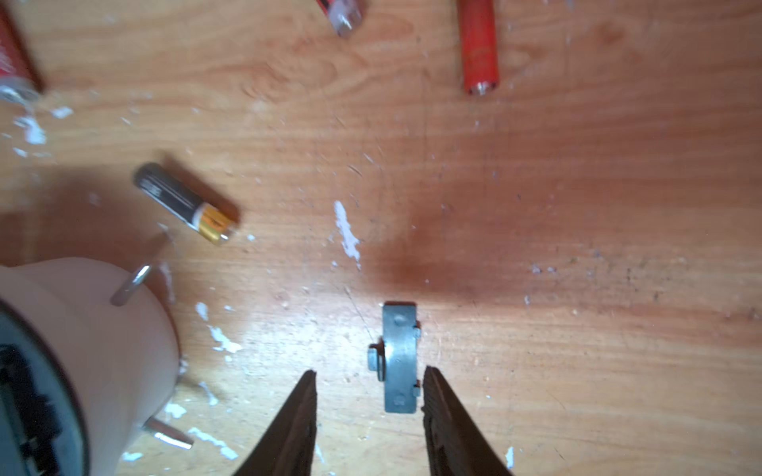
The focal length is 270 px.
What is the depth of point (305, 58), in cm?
12.3
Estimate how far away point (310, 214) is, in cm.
13.3
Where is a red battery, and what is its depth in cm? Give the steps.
Position in the image: (485, 76)
Edges: (461, 48), (496, 45)
Apparent size = √((496 - 461)² + (48 - 45)²) = 35 px
Physical size ≈ 1.3 cm
Distance = focal length · physical size / apparent size = 270 · 1.3 / 35 = 10.0 cm
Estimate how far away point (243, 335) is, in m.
0.146
